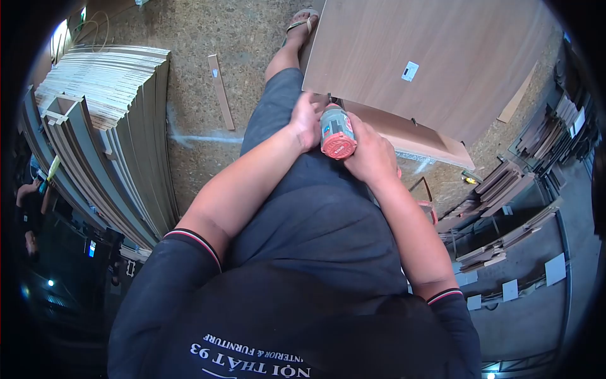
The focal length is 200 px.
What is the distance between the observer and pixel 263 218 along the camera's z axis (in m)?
0.292

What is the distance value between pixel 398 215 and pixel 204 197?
0.999 feet

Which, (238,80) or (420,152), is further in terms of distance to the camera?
(238,80)

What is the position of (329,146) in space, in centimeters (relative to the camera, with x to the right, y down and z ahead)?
(3.1, -7.1, 30.9)

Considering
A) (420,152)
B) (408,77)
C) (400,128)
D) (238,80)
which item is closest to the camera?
(408,77)

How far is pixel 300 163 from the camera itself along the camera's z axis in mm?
379

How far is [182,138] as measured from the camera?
1.179 m

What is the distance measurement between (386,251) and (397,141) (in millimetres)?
461

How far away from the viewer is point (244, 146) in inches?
15.37

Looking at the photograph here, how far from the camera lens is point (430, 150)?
0.596 meters

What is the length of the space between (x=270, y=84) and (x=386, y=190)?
40.2cm

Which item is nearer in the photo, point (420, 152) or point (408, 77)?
point (408, 77)

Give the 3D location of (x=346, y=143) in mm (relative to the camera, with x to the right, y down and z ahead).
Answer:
(58, -75, 303)

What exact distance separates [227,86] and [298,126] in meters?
0.821

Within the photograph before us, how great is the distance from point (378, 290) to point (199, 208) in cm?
25.9

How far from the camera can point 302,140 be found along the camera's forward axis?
35.0cm

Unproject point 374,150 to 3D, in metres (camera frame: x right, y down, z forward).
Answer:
(0.109, -0.067, 0.313)

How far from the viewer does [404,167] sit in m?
1.476

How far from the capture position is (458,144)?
68.3cm

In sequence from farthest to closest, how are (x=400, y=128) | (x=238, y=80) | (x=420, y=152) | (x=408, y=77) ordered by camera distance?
1. (x=238, y=80)
2. (x=400, y=128)
3. (x=420, y=152)
4. (x=408, y=77)

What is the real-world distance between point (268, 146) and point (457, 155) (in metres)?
0.767

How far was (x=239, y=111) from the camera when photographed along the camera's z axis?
1.039 m
